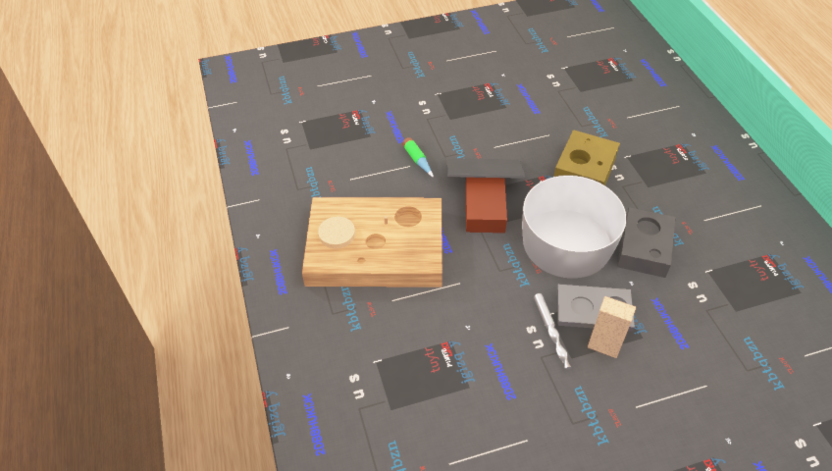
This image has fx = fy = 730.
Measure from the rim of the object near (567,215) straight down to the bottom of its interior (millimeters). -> 64
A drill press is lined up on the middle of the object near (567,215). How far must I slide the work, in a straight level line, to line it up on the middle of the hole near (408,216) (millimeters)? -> 227
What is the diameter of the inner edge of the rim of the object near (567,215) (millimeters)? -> 135
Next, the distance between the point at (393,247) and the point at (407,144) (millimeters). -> 220
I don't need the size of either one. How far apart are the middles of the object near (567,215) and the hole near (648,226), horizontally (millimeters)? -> 111
